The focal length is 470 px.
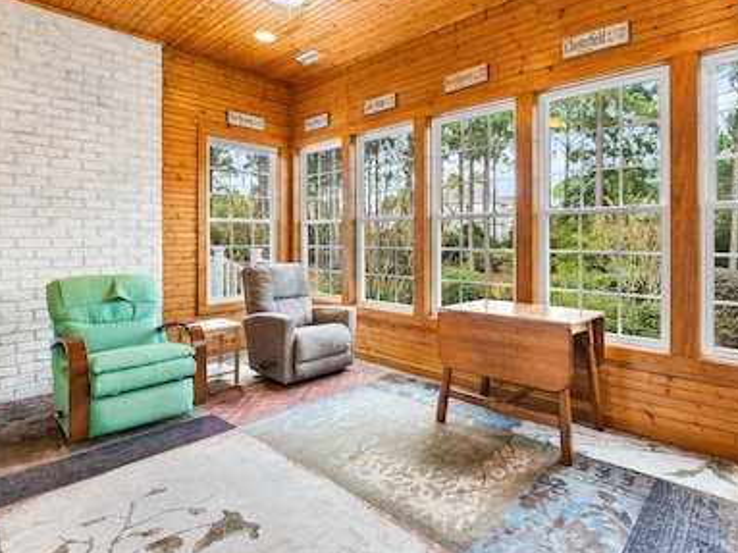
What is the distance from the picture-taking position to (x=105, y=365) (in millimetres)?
3054

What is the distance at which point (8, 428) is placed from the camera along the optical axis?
11.1 ft

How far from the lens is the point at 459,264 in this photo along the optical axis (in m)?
4.05

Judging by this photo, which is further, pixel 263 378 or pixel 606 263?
pixel 263 378

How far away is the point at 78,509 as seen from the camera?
2.36 meters

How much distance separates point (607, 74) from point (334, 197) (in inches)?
123

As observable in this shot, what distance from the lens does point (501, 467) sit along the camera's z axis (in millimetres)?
2574

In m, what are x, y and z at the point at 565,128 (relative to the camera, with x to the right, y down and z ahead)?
(1.46, -1.11, 3.21)

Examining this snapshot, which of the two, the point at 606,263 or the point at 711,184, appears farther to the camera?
the point at 606,263

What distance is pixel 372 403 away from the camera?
359 centimetres

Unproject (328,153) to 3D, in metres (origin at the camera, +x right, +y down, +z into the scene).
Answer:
(-0.43, -1.45, 5.29)

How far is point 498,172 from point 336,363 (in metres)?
2.18

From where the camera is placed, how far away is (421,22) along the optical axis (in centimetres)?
377

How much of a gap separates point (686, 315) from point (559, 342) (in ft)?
2.82

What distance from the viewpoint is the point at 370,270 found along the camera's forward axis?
491 cm

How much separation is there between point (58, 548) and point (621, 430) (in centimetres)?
297

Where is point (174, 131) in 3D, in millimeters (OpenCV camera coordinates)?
(-1892, -1463, 4679)

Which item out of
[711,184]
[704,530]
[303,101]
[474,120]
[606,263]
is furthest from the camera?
[303,101]

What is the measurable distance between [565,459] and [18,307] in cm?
411

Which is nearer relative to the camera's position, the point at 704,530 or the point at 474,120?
the point at 704,530

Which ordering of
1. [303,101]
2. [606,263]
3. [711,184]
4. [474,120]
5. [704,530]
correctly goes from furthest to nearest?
[303,101]
[474,120]
[606,263]
[711,184]
[704,530]

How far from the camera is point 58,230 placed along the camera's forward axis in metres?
4.08

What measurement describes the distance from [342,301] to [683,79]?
3.67 metres
